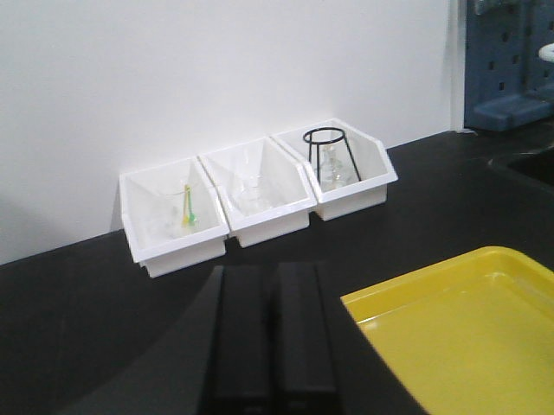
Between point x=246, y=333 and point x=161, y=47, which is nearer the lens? point x=246, y=333
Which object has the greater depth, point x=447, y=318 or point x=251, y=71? point x=251, y=71
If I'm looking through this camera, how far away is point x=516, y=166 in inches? 33.2
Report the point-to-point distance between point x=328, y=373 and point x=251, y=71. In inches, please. 31.8
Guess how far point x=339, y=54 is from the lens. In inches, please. 34.8
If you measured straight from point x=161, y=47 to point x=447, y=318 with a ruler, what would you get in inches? 24.7
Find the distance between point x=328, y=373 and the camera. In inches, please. 2.9
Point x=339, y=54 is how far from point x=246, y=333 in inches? 34.1
